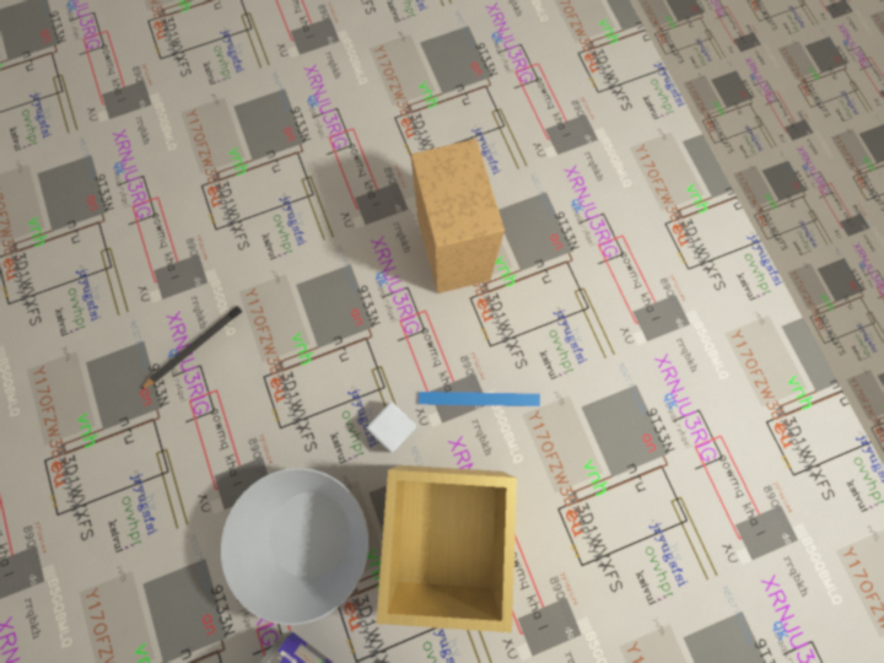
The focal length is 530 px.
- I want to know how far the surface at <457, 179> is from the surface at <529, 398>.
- about 18.1 centimeters
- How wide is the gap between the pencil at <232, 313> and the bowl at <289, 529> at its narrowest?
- about 12.9 centimeters
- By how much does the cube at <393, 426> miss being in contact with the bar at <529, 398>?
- about 1.3 centimeters
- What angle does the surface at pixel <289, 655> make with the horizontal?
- about 66°
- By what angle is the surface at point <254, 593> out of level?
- about 66°
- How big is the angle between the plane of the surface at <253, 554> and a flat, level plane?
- about 65°
